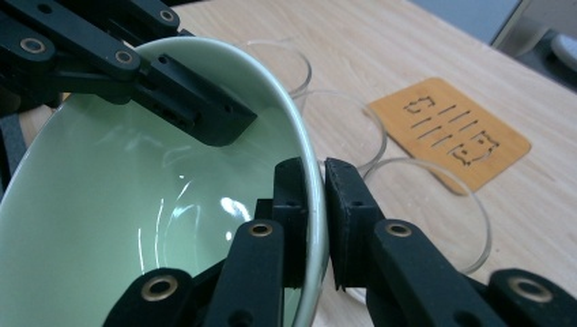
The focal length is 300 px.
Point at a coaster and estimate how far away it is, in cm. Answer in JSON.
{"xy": [444, 128], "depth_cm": 32.7}
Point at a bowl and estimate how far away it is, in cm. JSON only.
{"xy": [128, 200], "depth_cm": 14.3}
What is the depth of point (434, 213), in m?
0.260
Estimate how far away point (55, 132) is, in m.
0.106
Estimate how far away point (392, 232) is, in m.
0.066
